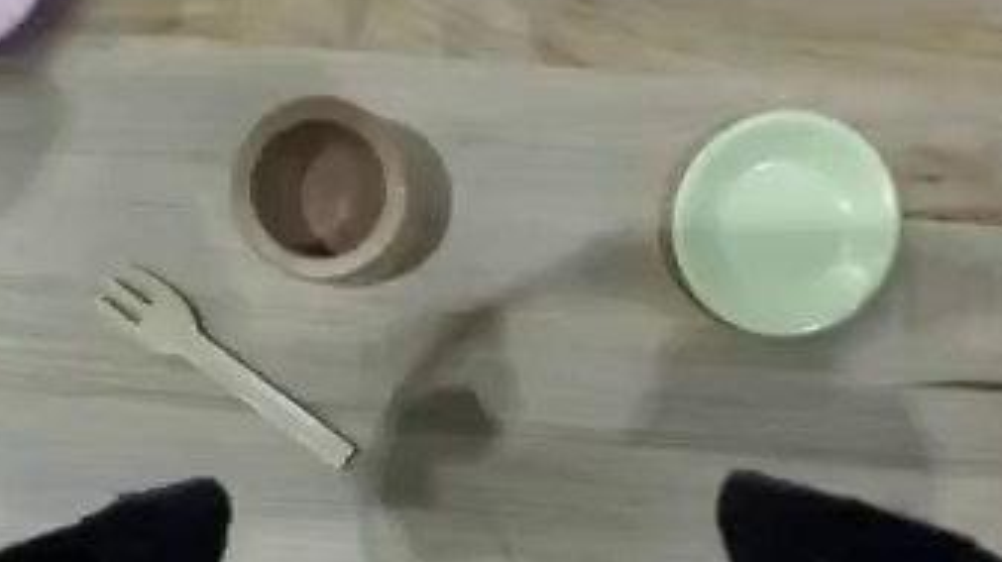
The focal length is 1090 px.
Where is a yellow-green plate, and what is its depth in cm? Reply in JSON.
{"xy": [786, 215], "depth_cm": 39.3}
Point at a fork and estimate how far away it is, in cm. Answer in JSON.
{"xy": [150, 310], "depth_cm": 41.3}
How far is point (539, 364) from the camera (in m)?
0.409
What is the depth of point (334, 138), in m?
0.373
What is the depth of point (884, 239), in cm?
38.7
